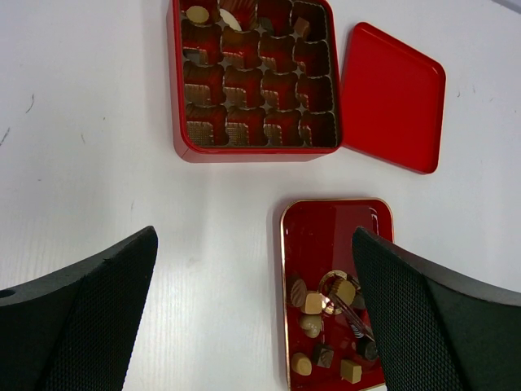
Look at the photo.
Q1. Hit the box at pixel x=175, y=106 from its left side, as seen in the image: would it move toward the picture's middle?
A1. yes

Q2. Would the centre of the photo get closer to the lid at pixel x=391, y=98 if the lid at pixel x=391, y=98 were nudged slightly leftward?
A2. yes

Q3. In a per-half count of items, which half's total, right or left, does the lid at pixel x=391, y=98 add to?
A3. right

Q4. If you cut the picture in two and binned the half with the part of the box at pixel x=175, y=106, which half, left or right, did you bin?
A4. left

